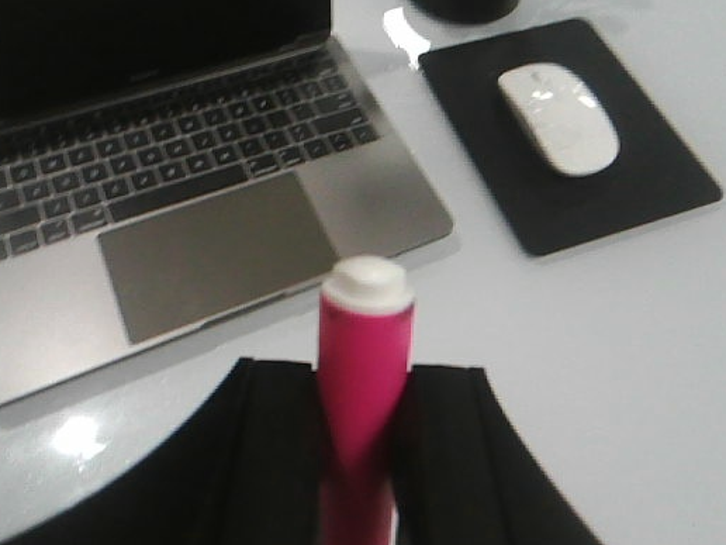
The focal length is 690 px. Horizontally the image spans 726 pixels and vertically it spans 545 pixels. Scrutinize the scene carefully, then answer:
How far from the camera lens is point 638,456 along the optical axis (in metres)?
0.40

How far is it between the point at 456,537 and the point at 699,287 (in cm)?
44.0

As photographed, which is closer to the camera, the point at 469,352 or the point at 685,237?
the point at 469,352

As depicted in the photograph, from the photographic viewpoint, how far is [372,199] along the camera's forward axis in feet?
1.55

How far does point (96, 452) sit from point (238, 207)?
0.574 feet

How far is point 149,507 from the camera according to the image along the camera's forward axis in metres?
0.08

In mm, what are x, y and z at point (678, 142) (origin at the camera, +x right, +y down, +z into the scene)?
(242, -99, 531)

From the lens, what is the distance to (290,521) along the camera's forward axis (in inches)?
3.14

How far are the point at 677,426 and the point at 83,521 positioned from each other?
0.40 m

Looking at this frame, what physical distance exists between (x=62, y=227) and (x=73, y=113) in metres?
0.10

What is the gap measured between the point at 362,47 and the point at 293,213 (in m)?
0.19

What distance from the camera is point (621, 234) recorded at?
1.583 ft

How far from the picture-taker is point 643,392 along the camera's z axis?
0.42m

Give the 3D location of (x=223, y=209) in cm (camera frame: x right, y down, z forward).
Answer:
(-9.4, -4.2, 46.1)

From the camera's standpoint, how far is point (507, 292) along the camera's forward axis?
1.481ft

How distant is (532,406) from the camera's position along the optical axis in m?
0.41

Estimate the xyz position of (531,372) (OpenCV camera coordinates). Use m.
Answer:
(0.102, 0.061, 0.422)

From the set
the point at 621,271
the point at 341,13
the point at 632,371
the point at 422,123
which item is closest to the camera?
the point at 632,371

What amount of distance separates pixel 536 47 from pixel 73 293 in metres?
0.41

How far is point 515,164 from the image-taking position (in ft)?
1.67

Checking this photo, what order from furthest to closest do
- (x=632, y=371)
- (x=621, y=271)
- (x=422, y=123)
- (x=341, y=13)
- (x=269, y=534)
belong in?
1. (x=341, y=13)
2. (x=422, y=123)
3. (x=621, y=271)
4. (x=632, y=371)
5. (x=269, y=534)

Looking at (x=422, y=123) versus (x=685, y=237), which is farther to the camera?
(x=422, y=123)

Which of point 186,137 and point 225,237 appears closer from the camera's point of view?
point 225,237
